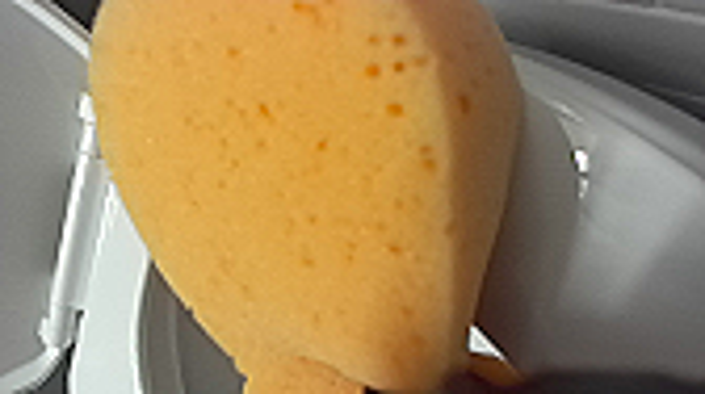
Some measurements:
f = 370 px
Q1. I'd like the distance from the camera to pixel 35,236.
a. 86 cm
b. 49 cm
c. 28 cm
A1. c

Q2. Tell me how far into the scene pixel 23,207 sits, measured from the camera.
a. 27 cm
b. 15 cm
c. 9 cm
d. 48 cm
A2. a

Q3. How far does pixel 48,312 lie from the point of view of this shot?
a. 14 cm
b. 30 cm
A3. b

